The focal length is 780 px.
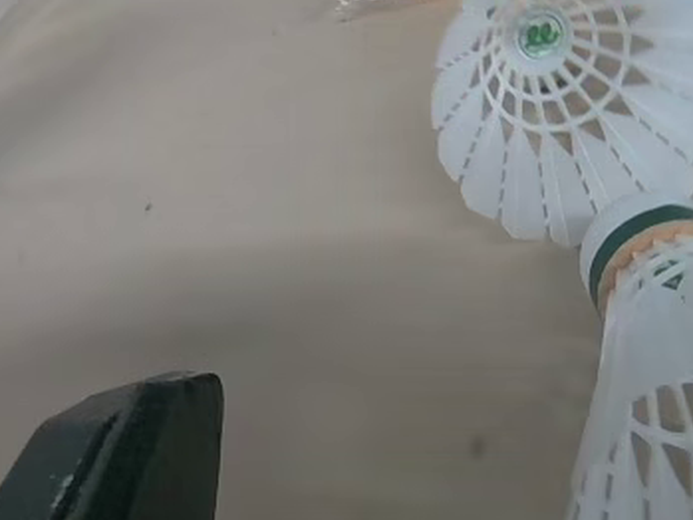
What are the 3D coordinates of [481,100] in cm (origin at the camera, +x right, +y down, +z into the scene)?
(3.2, -3.8, 18.7)

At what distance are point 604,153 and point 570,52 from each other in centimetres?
2.6

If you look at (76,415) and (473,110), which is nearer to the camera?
(76,415)

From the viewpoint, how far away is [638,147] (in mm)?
172

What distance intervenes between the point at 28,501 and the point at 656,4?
0.545ft

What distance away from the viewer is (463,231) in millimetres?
188

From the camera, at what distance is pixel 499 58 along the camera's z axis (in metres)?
0.19

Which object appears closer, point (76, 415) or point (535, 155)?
point (76, 415)

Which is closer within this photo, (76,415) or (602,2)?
(76,415)

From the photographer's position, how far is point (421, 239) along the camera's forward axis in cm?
18.9

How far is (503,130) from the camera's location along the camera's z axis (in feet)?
0.60

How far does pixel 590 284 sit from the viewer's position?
0.469ft

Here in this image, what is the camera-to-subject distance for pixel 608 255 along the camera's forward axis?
0.14m

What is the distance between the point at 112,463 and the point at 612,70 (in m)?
0.15

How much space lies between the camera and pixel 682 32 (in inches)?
6.80

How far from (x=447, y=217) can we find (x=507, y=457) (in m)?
0.07

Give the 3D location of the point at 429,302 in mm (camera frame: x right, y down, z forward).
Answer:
(19, 10, 175)

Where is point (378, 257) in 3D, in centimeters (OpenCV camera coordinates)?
(0.8, -0.1, 19.0)

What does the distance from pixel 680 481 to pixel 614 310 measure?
0.100ft

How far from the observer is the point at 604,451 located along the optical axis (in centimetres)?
12.7

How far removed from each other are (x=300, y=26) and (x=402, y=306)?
14.4 centimetres
